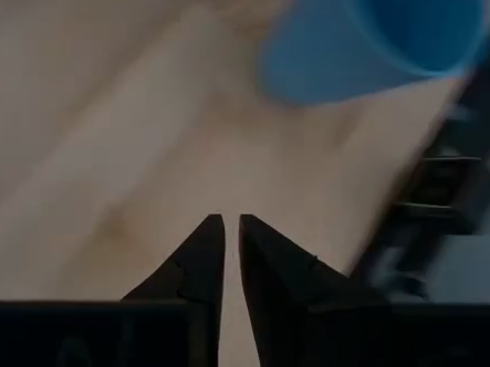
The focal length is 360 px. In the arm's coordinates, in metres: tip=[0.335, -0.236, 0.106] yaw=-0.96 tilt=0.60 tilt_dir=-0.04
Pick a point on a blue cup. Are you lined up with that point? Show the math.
Blue cup: pixel (339, 46)
Going straight down, the gripper lands at: (146, 224)
Gap right in the image ~ 0.065 m
Gap up in the image ~ 0.080 m
Image right, in the arm's axes = (cos(yaw), sin(yaw)) = (cos(-0.96), sin(-0.96)) = (0.574, -0.819)
Image up, in the arm's axes = (-sin(yaw), cos(yaw)) = (0.819, 0.574)
Move = gap right * image right + gap up * image up = 0.065 * (0.574, -0.819) + 0.080 * (0.819, 0.574) = (0.103, -0.007) m
New position = tip + move = (0.335, -0.236) + (0.103, -0.007) = (0.438, -0.243) m
Distance to move = sqrt(0.103**2 + (-0.007)**2) = 0.103 m
Lined up (within 0.02 m)? 0.103 >= 0.02, so no
